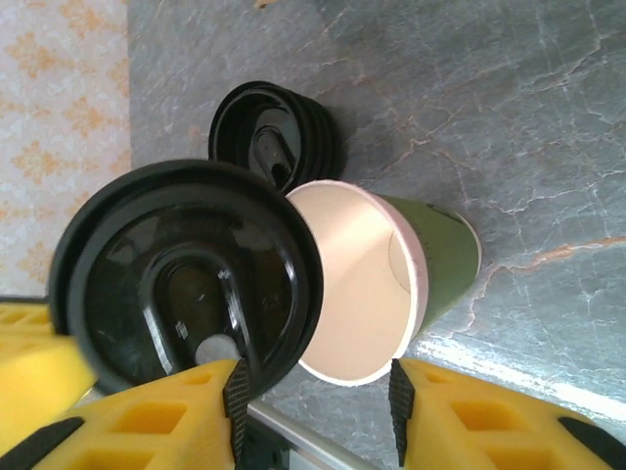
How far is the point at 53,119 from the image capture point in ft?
1.775

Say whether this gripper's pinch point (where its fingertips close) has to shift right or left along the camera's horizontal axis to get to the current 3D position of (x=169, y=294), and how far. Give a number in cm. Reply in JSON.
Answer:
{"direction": "left", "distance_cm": 4.6}

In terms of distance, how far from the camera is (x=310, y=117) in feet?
0.832

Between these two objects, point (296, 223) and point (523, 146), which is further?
point (523, 146)

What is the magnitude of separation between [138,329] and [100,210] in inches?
1.49

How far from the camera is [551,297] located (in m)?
0.205

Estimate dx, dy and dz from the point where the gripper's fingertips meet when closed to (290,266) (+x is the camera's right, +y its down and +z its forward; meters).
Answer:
(-0.009, -0.024, 0.032)

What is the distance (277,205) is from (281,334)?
0.042m

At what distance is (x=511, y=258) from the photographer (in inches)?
8.54

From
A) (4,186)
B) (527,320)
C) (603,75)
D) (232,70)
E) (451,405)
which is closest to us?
(451,405)

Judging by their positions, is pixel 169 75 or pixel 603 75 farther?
pixel 169 75

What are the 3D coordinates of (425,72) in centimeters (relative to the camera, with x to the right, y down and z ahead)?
(7.0, -10.2, 24.3)

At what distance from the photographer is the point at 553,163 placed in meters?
0.200

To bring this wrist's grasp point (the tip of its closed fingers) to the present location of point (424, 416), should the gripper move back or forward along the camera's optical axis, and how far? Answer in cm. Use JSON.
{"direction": "back", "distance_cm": 2.4}

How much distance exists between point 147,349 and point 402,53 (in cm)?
23.4

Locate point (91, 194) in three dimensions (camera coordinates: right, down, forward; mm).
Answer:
(-348, -58, 586)

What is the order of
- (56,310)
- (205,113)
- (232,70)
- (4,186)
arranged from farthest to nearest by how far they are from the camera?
(4,186) > (205,113) > (232,70) > (56,310)

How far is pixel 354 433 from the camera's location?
0.990 ft

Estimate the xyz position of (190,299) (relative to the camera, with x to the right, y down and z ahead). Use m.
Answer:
(-0.040, 0.021, 0.119)

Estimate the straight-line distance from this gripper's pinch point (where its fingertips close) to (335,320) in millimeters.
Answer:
108

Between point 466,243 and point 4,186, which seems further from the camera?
point 4,186

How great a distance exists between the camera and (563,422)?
62mm

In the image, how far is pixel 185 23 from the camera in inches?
16.79

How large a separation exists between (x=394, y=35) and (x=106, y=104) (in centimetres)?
51.1

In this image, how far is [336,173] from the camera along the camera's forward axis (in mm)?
289

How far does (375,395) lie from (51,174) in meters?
0.540

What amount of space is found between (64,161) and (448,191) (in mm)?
559
